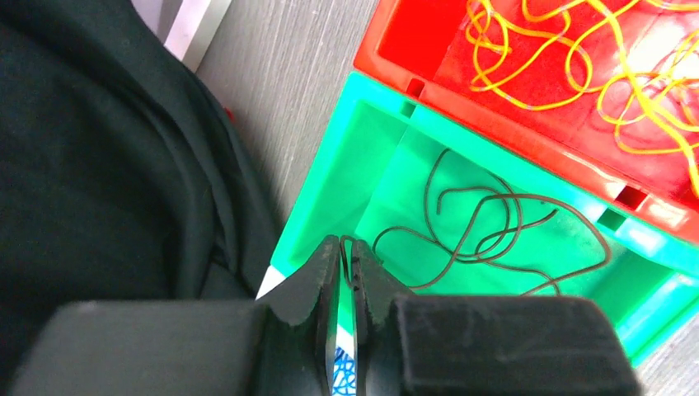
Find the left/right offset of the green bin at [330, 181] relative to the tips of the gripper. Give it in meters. left 0.008 metres
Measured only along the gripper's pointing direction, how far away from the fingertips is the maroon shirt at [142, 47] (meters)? not in frame
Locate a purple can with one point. not in this picture
